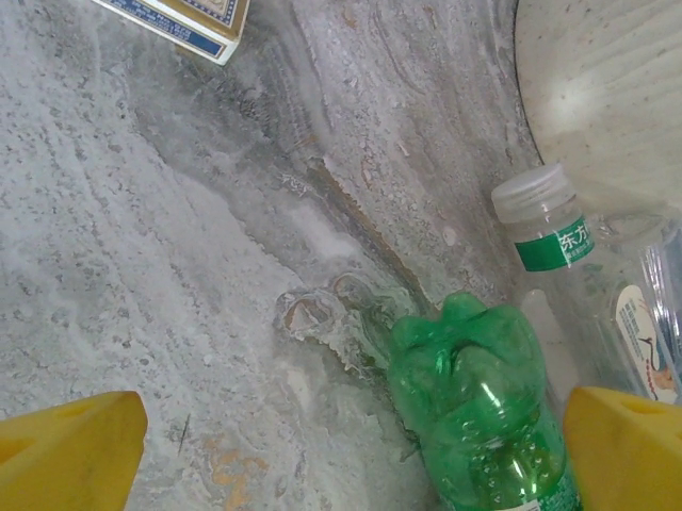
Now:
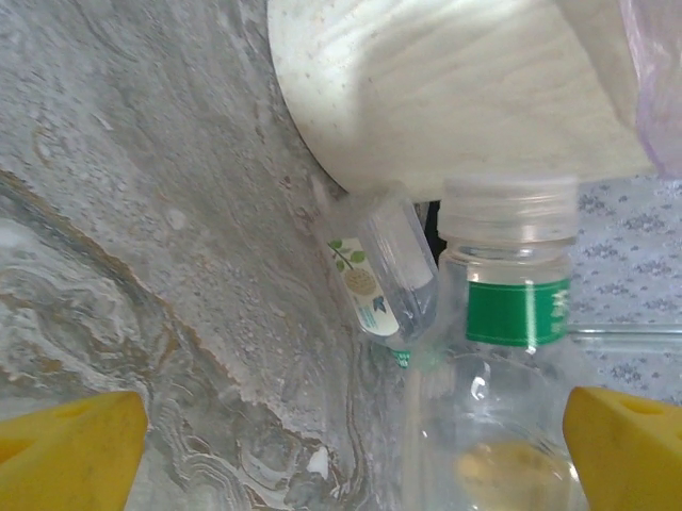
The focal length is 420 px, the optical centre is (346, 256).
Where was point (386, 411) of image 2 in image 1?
hidden
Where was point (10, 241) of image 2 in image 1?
[346, 251]
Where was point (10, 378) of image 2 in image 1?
[345, 368]
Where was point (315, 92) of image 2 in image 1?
[569, 113]
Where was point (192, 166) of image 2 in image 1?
[460, 187]
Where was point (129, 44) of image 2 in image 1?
[419, 79]
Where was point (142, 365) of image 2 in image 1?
hidden
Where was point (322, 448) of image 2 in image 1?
hidden
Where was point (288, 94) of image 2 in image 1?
[534, 115]
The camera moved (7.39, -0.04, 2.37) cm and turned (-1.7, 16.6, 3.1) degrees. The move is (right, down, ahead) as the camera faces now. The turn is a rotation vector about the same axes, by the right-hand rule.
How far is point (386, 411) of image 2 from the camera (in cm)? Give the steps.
In image 1: hidden, so can't triangulate
Depth by eye ≈ 33.5 cm
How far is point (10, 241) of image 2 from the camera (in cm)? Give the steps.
In image 1: (346, 251)
Lens distortion: small
Without the rotation = (346, 251) rotated by (1.7, -16.6, -3.1) degrees = (220, 241)
Shift in x = 220 - 10 = 210 px
Pixels from centre = 220 - 346 = -126 px
Depth = (focal length · move right - pixels from centre · move ahead) / shift = (420 · 7.39 - (-126) · 2.37) / 210 = (3103.8 - (-298.62)) / 210 = 3402.42 / 210 = 16.2 cm
